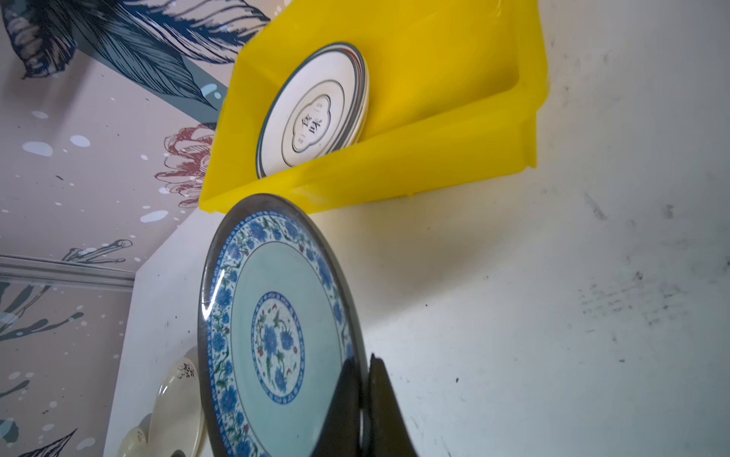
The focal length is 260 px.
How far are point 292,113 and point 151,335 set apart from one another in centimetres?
52.8

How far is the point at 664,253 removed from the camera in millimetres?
151

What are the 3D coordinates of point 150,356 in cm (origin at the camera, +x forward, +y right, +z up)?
(51.2, -42.8, -24.7)

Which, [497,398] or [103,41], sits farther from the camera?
[103,41]

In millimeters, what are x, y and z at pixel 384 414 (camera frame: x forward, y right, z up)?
(67, 5, -46)

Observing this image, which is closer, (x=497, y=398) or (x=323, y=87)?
(x=497, y=398)

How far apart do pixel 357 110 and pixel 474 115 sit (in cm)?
15.4

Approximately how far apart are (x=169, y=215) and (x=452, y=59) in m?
0.658

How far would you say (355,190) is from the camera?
26.0 cm

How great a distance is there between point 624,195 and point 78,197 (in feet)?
2.657

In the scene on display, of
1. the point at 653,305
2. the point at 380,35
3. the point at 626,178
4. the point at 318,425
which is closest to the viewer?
the point at 318,425

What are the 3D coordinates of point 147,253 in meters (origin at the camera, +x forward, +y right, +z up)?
(0.678, -0.573, -0.071)

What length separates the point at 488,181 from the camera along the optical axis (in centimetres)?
21.9

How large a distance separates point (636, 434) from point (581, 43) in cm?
25.3

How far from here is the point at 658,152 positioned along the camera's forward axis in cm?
16.3

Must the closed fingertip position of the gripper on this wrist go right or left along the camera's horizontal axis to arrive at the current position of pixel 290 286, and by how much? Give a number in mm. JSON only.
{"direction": "left", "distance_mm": 40}

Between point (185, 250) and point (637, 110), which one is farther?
point (185, 250)

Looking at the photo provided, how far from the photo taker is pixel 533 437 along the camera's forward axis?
0.162m

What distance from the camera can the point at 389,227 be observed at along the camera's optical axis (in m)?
0.266

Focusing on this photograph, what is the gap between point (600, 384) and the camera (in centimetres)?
15.1

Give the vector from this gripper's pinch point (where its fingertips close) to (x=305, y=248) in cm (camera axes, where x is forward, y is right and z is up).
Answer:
(3.8, -2.9, 3.9)

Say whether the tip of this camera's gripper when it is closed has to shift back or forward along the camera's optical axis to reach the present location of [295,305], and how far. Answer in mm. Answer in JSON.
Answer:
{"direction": "forward", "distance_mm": 48}

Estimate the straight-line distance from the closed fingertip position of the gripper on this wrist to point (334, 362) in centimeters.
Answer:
3.4

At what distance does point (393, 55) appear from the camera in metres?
0.325

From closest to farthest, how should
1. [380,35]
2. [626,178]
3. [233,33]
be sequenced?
[626,178] < [380,35] < [233,33]

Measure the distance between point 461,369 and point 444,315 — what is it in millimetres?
37

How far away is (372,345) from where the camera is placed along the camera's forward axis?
0.242 meters
